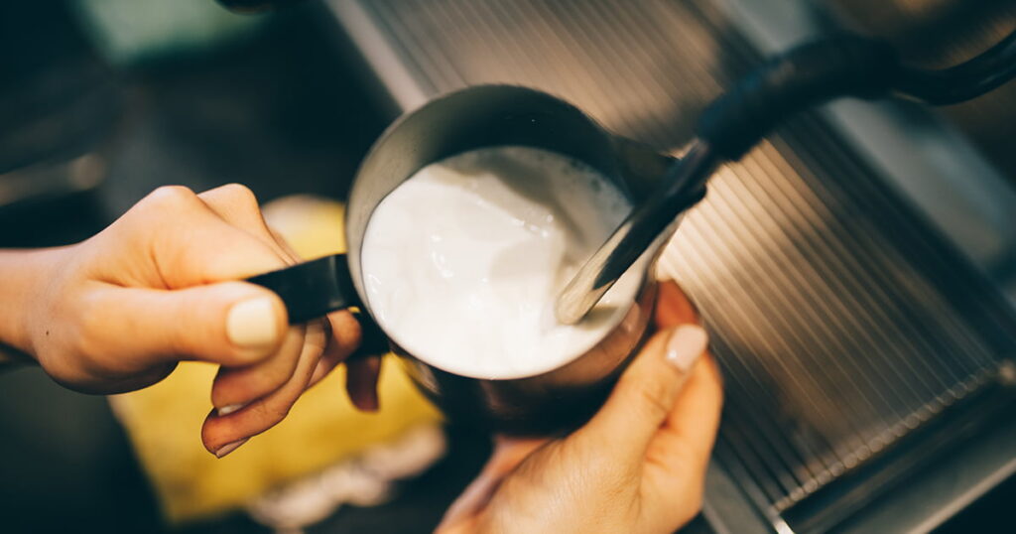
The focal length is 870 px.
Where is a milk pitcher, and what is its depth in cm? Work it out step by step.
Position in the image: (448, 140)
Edge pixels: (454, 94), (524, 434)
Size in pixels = sqrt((524 - 454)^2 + (434 - 94)^2) = 347 px
Physical size: about 10.5 cm
Depth = focal length * physical size / size in pixels = 870 * 10.5 / 347 = 26.3 cm
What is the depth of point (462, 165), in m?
0.29
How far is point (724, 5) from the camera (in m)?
0.36
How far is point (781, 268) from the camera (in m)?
0.33
